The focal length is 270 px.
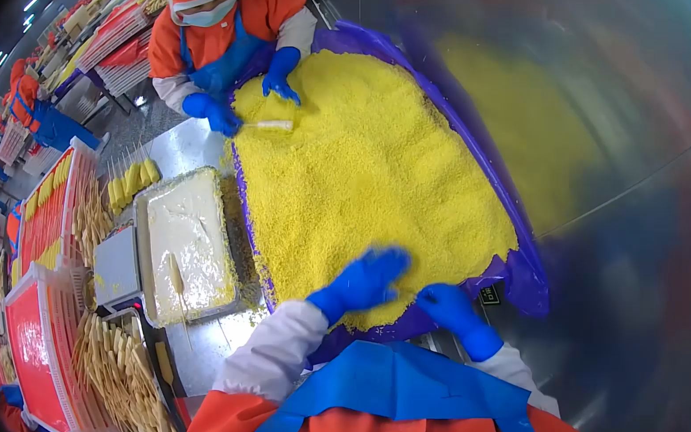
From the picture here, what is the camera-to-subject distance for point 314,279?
1.917ft

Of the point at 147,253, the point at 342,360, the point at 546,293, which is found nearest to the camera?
the point at 342,360

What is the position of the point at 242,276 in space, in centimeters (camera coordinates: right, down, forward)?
(-26.3, 15.2, 64.6)

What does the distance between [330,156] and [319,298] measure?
33.1cm

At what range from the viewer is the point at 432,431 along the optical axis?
0.217 metres

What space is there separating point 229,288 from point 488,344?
1.824 feet

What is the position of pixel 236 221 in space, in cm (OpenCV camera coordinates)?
(-29.8, 1.4, 70.4)

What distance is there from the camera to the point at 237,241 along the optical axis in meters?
0.689

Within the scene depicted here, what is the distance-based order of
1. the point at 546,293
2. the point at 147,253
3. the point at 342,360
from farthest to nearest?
the point at 147,253 > the point at 546,293 > the point at 342,360

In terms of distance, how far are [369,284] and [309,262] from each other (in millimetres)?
166

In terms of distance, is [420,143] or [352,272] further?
[420,143]

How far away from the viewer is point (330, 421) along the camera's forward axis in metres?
0.232

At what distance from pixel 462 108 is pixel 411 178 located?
255 millimetres

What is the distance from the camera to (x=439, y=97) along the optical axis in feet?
2.099

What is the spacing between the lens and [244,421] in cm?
21.2

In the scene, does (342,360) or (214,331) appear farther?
(214,331)

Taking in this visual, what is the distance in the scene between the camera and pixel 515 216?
523mm

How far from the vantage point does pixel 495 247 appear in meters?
0.549

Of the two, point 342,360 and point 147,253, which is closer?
point 342,360

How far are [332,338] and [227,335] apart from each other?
0.302 metres

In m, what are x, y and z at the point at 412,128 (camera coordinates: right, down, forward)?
(0.166, -0.221, 0.644)

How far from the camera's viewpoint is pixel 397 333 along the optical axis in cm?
52.3

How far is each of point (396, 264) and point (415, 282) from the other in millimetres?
74
